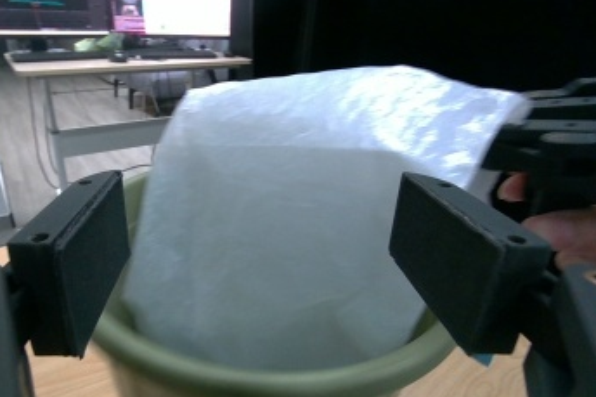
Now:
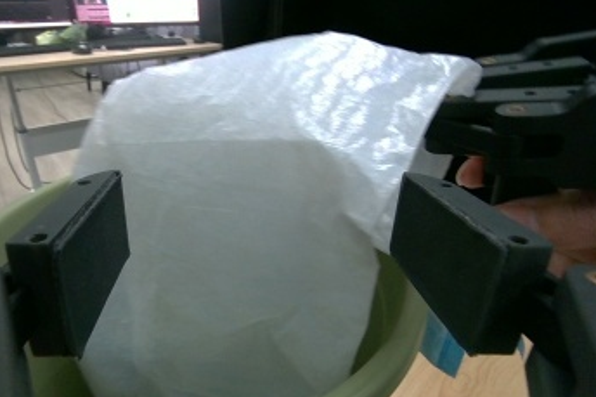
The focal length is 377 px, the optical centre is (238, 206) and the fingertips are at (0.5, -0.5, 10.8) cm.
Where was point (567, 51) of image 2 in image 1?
out of view
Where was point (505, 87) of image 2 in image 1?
[550, 119]
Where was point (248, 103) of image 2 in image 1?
[330, 118]
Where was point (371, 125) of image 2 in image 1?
[440, 142]
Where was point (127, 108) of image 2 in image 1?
[211, 115]
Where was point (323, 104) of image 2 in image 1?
[398, 124]
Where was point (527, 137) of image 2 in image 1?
[567, 160]
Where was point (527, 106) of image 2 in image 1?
[567, 135]
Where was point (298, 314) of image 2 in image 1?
[360, 295]
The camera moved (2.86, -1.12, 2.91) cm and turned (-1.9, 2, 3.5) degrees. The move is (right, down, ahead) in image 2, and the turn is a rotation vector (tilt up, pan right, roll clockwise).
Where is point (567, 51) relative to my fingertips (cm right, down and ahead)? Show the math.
In image 1: out of view, so can't triangulate
Estimated depth ≈ 14.7 cm
Right of the camera = (x - centre x) * depth / focal length = (567 - 238) * 14.7 / 377 = 12.8 cm
Down from the camera = (y - centre y) * depth / focal length = (51 - 206) * 14.7 / 377 = -6.0 cm
From the fingertips = (right, down, depth) - fingertips = (12.8, -6.0, 14.7) - (0.5, -0.5, 10.8) = (12.3, -5.5, 3.9) cm
Is that point where the fingertips would close? no
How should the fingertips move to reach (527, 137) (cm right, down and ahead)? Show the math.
In image 1: (567, 160)
Lens distortion: small, but the point shifts too little to triangulate reliably
Estimated depth ≈ 11.8 cm
Right of the camera = (x - centre x) * depth / focal length = (527 - 238) * 11.8 / 377 = 9.0 cm
Down from the camera = (y - centre y) * depth / focal length = (137 - 206) * 11.8 / 377 = -2.2 cm
From the fingertips = (right, down, depth) - fingertips = (9.0, -2.2, 11.8) - (0.5, -0.5, 10.8) = (8.5, -1.7, 1.0) cm
Is that point where the fingertips would close? no
